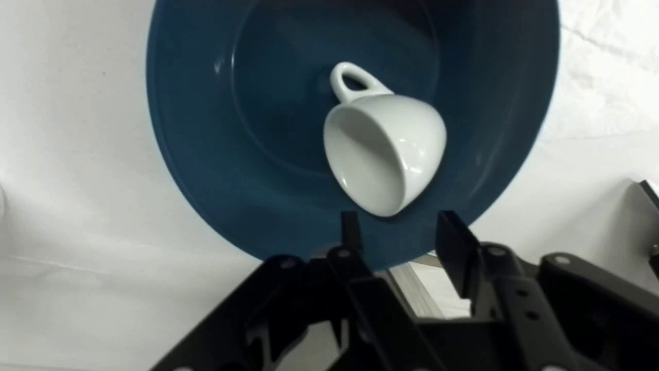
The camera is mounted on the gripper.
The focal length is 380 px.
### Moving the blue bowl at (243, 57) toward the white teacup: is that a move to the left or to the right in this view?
right

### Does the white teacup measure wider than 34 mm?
Yes

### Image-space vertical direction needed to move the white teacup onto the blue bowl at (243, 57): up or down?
up

